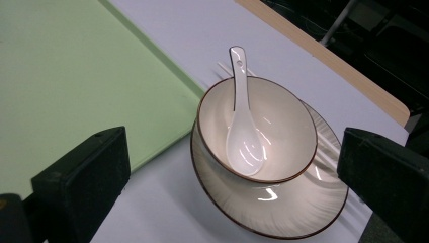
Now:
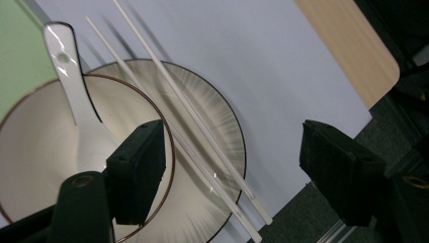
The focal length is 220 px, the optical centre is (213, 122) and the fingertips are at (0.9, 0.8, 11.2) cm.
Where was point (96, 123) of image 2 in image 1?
[247, 108]
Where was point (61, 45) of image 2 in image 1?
[238, 56]
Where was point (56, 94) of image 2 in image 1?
[228, 87]
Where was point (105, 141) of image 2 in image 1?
[246, 123]
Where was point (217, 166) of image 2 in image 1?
[318, 162]
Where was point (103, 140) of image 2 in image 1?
[246, 122]
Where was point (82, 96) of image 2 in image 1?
[245, 88]
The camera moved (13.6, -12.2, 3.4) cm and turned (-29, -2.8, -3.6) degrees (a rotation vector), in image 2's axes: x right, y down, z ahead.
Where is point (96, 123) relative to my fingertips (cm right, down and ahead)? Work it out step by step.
Match in image 1: (247, 108)
Lens distortion: small
With the camera's turn undone = (247, 108) rotated by (29, 2.8, 3.6) degrees = (271, -16)
Disparity in x = 271 − 96 = 175 px
Pixels from centre = 271 − 213 = 58 px
Depth = (focal length × move right − pixels from centre × move ahead) / disparity = (220 × 13.6 − 58 × 3.4) / 175 = (2992 − 197.2) / 175 = 2794.8 / 175 = 16.0 cm
Right of the camera = (x − centre x) × depth / focal length = (96 − 213) × 16.0 / 220 = -8.5 cm
Down from the camera = (y − centre y) × depth / focal length = (123 − 122) × 16.0 / 220 = 0.1 cm
From the fingertips = (right, down, depth) − fingertips = (-8.5, 0.1, 16.0) − (0.9, 0.8, 11.2) = (-9.4, -0.7, 4.8) cm
Between the fingers? no
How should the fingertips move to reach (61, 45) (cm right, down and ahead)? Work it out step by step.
Match in image 1: (238, 56)
Lens distortion: small
With the camera's turn undone = (238, 56) rotated by (29, 2.8, 3.6) degrees = (271, -102)
Disparity in x = 271 − 61 = 210 px
Pixels from centre = 271 − 213 = 58 px
Depth = (focal length × move right − pixels from centre × move ahead) / disparity = (220 × 13.6 − 58 × 3.4) / 210 = (2992 − 197.2) / 210 = 2794.8 / 210 = 13.3 cm
Right of the camera = (x − centre x) × depth / focal length = (61 − 213) × 13.3 / 220 = -9.2 cm
Down from the camera = (y − centre y) × depth / focal length = (45 − 122) × 13.3 / 220 = -4.7 cm
From the fingertips = (right, down, depth) − fingertips = (-9.2, -4.7, 13.3) − (0.9, 0.8, 11.2) = (-10.1, -5.5, 2.1) cm
Between the fingers? no
